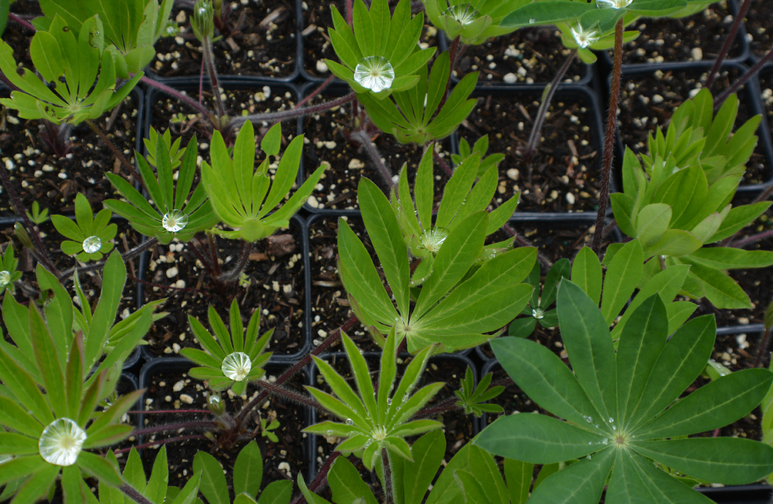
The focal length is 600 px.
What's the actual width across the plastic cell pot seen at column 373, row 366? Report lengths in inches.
About 2.7 in.

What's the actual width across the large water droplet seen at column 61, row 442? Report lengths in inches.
About 0.4 in.

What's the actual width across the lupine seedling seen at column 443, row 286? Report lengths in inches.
About 2.1 in.

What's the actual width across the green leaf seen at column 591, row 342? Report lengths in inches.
About 0.4 in.

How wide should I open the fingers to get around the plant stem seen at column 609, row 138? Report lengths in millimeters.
About 3 mm.

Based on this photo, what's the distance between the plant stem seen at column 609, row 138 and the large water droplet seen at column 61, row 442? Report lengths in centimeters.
About 17.5 cm.

